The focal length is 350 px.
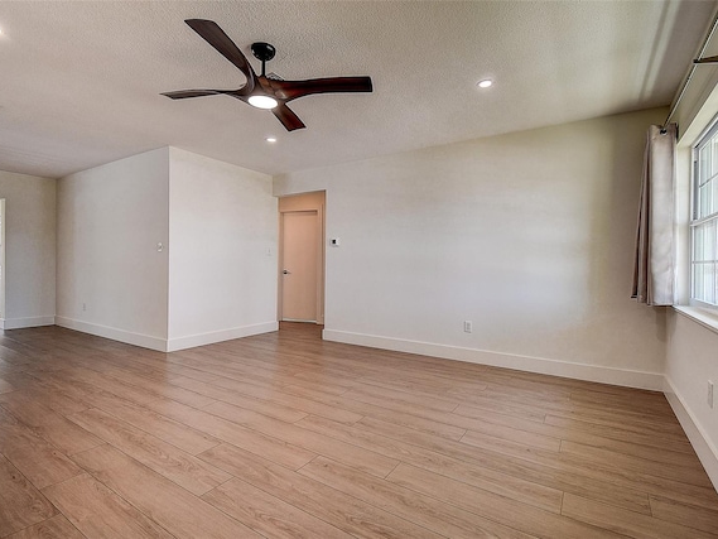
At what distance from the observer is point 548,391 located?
3167 mm

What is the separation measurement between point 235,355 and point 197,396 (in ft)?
4.34

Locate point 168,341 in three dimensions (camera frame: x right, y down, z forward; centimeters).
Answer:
(-237, 89, 423)

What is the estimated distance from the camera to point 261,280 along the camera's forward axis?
219 inches

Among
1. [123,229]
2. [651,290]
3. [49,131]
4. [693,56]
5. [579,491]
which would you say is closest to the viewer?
[579,491]

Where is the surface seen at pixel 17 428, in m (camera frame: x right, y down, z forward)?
(-2.27, 1.06, 2.22)

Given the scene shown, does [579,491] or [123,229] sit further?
[123,229]

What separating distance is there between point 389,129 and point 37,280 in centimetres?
651

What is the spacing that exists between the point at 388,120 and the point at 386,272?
192 cm

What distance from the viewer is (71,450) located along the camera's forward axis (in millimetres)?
1996

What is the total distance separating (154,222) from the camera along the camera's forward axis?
172 inches

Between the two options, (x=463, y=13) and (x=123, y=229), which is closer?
(x=463, y=13)

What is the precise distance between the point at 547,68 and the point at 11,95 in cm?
428

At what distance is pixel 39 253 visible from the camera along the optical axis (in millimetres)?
5853

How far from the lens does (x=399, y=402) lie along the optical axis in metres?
2.87

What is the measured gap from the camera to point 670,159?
2.84m

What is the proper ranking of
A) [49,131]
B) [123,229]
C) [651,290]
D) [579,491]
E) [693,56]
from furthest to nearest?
[123,229] → [49,131] → [651,290] → [693,56] → [579,491]

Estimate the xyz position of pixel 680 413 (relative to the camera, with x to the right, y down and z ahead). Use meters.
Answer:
(2.29, 1.03, 2.60)

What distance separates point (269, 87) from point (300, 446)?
224 cm

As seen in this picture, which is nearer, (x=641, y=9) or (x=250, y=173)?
(x=641, y=9)

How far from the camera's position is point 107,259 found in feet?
16.5

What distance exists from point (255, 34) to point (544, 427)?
10.5 ft

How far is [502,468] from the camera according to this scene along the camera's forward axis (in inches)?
77.1
